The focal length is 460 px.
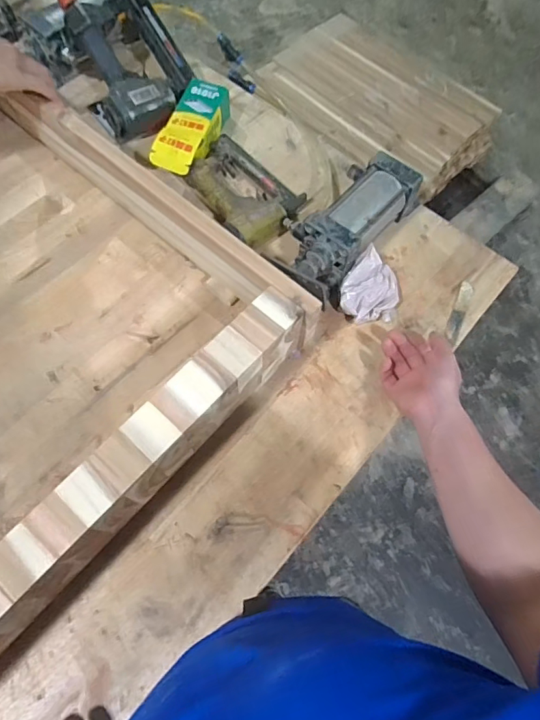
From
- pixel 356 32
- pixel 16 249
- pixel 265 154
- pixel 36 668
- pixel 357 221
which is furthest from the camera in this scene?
pixel 356 32

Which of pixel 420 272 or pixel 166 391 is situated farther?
pixel 420 272

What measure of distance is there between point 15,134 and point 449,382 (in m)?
0.748

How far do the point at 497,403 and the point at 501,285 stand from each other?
0.913 m

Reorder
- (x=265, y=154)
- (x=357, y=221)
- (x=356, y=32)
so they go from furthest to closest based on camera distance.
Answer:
(x=356, y=32) > (x=265, y=154) > (x=357, y=221)

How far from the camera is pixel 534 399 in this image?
1470 millimetres

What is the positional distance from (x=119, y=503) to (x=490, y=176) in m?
1.714

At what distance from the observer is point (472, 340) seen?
5.168ft

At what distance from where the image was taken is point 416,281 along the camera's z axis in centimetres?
65.7

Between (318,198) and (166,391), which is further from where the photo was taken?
(318,198)

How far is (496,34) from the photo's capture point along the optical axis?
198.3 centimetres

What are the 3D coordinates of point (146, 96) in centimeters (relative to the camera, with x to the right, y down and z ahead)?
(-18.7, -40.1, 70.4)

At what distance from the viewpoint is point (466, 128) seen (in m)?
1.443

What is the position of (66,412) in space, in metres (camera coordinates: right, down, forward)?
(-0.251, 0.064, 0.570)

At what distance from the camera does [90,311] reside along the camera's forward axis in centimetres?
63.2

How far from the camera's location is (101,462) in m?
0.447

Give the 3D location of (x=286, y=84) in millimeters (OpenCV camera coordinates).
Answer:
(55, -895, 1506)

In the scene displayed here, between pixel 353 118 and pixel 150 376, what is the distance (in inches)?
48.89

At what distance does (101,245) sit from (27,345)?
0.579 ft

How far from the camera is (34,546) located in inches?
16.34

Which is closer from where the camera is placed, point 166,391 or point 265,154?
point 166,391

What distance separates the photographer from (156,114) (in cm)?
73.2

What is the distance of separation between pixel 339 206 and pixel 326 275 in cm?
9.1
